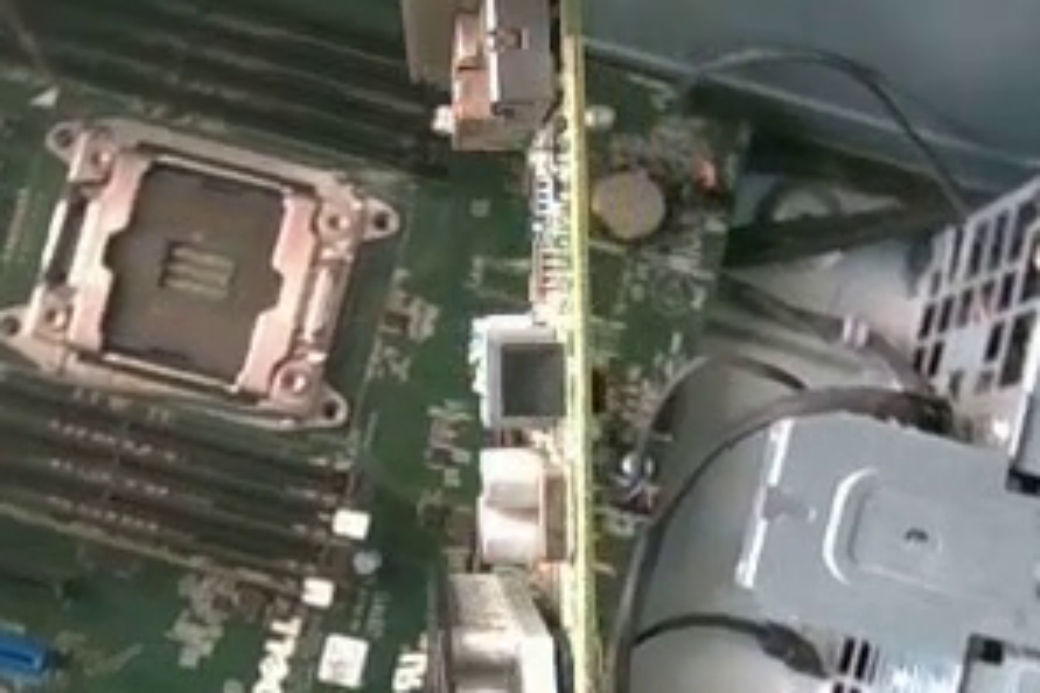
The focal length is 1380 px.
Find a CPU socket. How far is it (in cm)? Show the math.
Location: (194, 271)
Edges: (52, 235), (336, 310)
Apparent size = √((336 - 52)² + (310 - 235)²) = 294 px
Physical size ≈ 8.3 cm
Depth = focal length · physical size / apparent size = 1380 · 8.3 / 294 = 39.0 cm
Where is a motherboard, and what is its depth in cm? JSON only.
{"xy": [47, 502], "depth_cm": 38.4}
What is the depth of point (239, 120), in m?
0.394
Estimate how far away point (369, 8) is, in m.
0.396
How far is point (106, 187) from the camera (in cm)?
39.0
